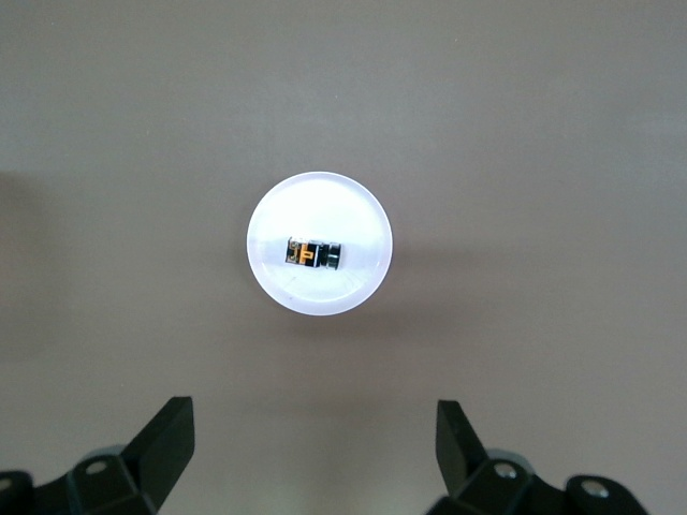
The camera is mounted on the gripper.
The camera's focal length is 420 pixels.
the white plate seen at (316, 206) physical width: 18.4 cm
